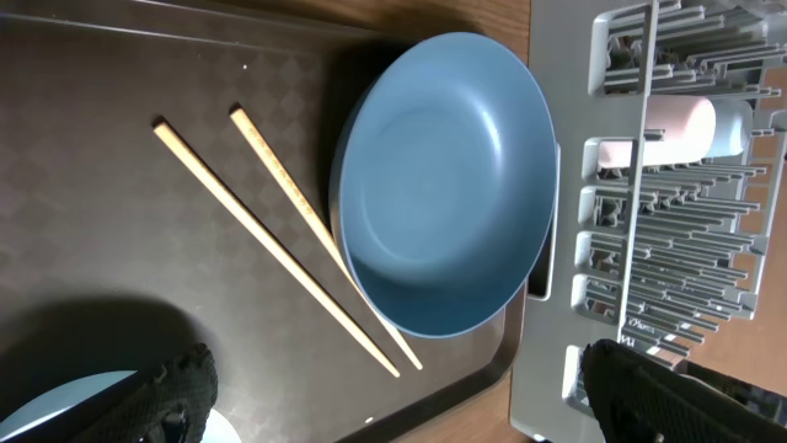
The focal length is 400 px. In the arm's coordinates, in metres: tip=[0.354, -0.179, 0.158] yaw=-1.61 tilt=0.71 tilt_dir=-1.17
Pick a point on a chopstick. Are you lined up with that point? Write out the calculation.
Chopstick: pixel (181, 151)
Where the gripper would land if lowered vertically: (215, 240)
Gap right in the picture ≈ -0.015 m
Gap up in the picture ≈ 0.048 m
Picture right, in the arm's axes = (cos(yaw), sin(yaw)) = (cos(-1.61), sin(-1.61)) = (-0.039, -0.999)
Picture up, in the arm's axes = (-sin(yaw), cos(yaw)) = (0.999, -0.039)
Move = gap right × picture right + gap up × picture up = -0.015 × (-0.039, -0.999) + 0.048 × (0.999, -0.039) = (0.049, 0.013) m
New position = tip + move = (0.354, -0.179) + (0.049, 0.013) = (0.403, -0.166) m
Distance to move = √(0.049² + 0.013²) = 0.051 m
Lined up (within 0.02 m)? 0.051 ≥ 0.02, so no
